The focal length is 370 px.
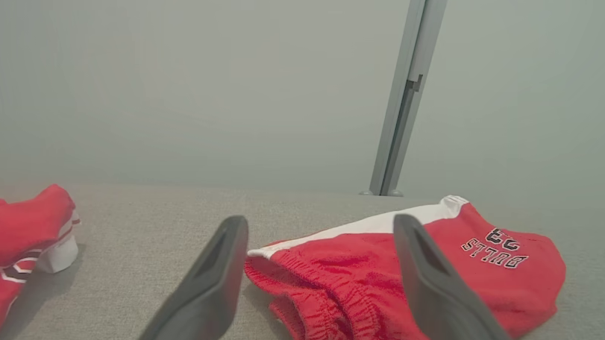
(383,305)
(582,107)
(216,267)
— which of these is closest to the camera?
(216,267)

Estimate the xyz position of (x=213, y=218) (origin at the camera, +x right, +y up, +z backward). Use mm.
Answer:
(-91, -50, -381)

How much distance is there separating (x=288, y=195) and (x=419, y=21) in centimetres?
44.0

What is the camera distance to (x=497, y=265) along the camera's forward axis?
1.043 ft

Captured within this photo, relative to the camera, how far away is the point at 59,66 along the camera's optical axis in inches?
24.26

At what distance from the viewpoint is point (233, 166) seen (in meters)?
0.730

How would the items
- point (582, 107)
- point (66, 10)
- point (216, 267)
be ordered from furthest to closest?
point (582, 107)
point (66, 10)
point (216, 267)

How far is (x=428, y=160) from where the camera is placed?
807 mm

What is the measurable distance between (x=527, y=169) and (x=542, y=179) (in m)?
0.060

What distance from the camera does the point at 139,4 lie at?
1.977 feet

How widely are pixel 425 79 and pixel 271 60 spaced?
12.02 inches

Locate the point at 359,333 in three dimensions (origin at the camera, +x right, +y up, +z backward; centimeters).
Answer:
(3.3, -9.4, -20.3)

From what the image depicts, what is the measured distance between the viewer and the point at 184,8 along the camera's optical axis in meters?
0.614

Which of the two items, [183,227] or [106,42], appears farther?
[106,42]

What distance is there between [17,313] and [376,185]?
671mm

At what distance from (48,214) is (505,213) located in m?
0.509

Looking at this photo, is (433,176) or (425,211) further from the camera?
(433,176)

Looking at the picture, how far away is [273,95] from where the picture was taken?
2.261 ft

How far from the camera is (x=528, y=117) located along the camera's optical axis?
2.594 feet

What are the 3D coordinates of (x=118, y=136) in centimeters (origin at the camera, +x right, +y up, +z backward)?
(-32.5, 5.9, -67.3)

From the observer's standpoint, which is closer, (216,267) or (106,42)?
(216,267)

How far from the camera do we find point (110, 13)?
60.0cm

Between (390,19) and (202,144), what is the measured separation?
410mm
